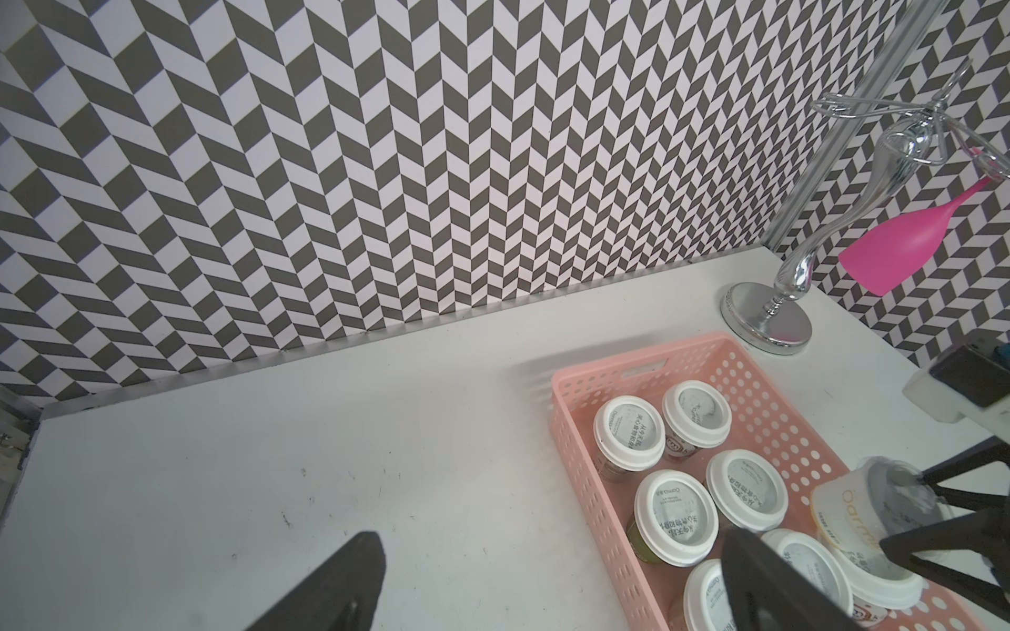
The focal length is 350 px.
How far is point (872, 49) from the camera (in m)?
0.563
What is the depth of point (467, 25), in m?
0.318
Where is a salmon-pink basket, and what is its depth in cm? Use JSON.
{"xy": [710, 358], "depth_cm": 47.4}
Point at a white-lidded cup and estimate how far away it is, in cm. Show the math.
Location: (696, 408)
Endpoints: (695, 380), (698, 448)
Span in pixels = sqrt((698 - 695)^2 + (448 - 380)^2) = 68 px
Physical span ≈ 7.2 cm
Distance from the camera = focal length * physical span / span in pixels = 350 * 7.2 / 68 = 37.1 cm
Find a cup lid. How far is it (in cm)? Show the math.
Location: (675, 509)
Endpoints: (641, 533), (712, 500)
Span in pixels = sqrt((712 - 641)^2 + (533 - 500)^2) = 78 px
Physical span ≈ 7.1 cm
Distance from the camera = focal length * physical span / span in pixels = 350 * 7.1 / 78 = 31.9 cm
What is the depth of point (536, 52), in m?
0.358
